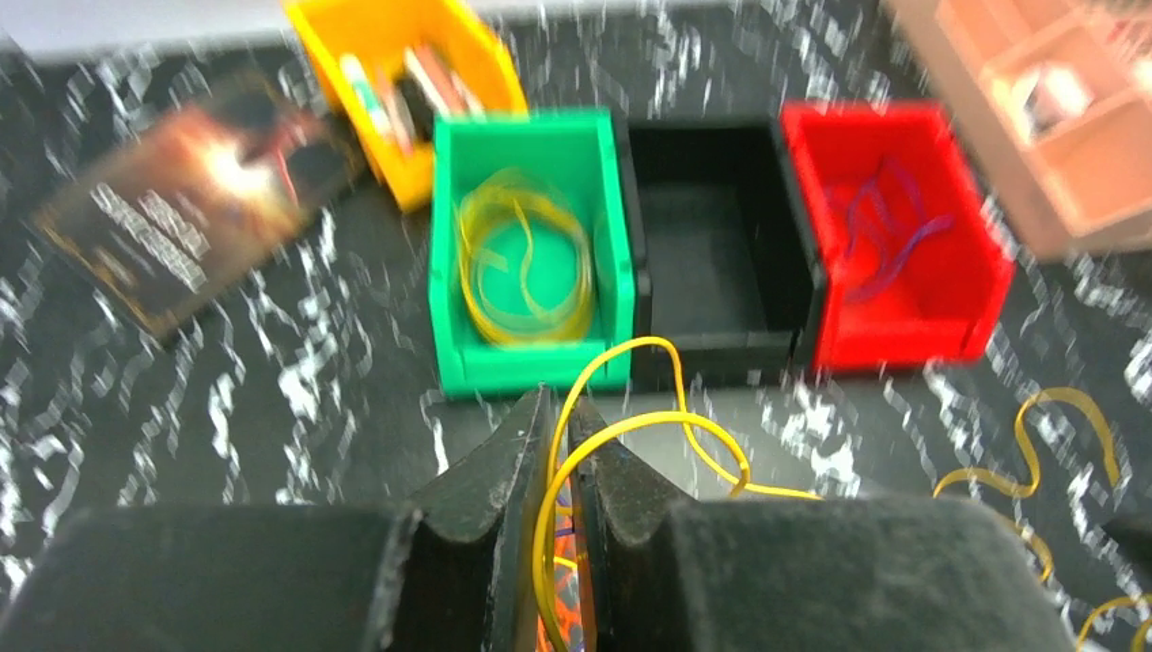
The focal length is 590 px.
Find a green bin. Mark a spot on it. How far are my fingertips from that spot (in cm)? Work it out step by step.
Where the fingertips would meet: at (556, 401), depth ~ 14.9 cm
Green bin: at (451, 292), depth ~ 35.9 cm
Ahead = object depth - fingertip depth = 35.9 - 14.9 = 21.0 cm
Right of the fingertips ~ -6.7 cm
Down from the fingertips ~ -4.1 cm
Distance = sqrt(ahead**2 + right**2 + down**2) = sqrt(21.0**2 + (-6.7)**2 + (-4.1)**2) = 22.4 cm
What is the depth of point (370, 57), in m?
0.506
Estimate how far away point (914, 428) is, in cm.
40.3
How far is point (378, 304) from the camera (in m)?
0.428
